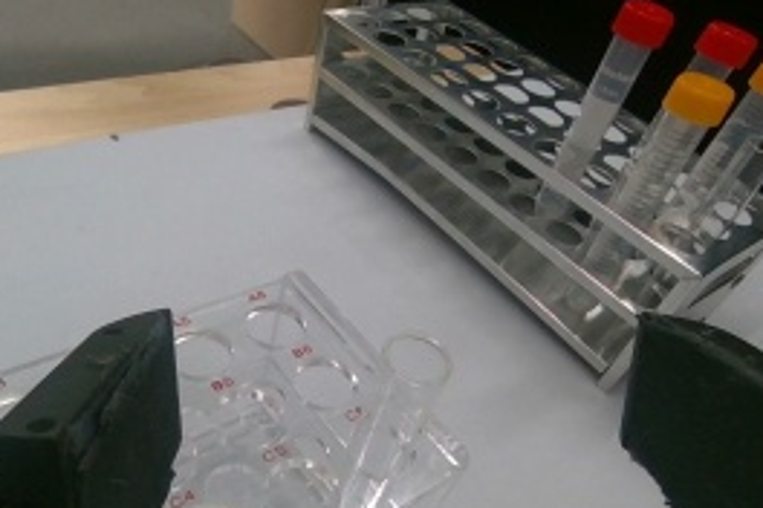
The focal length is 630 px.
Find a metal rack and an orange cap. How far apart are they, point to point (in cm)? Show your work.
Metal rack: pixel (443, 102), depth ≈ 30.7 cm
Orange cap: pixel (697, 102), depth ≈ 22.1 cm
Gap across the image ≈ 8.3 cm
Depth gap = 30.7 − 22.1 = 8.6 cm
Total distance = √(gap across the image² + depth gap²) = √(8.3² + 8.6²) = 12.0 cm
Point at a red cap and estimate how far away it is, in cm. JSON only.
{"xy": [643, 24], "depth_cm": 24.8}
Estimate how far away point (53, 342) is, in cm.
24.6
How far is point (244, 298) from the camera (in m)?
0.184
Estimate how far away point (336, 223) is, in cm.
33.8
